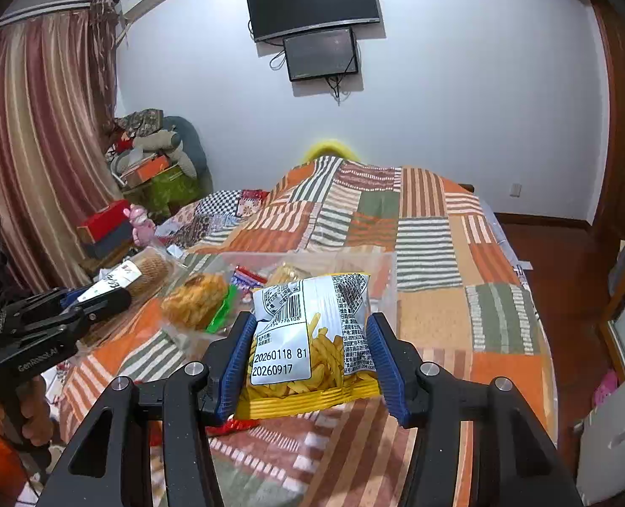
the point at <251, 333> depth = 4.0 inches
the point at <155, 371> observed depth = 10.9 inches
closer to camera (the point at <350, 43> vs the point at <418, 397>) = the point at <418, 397>
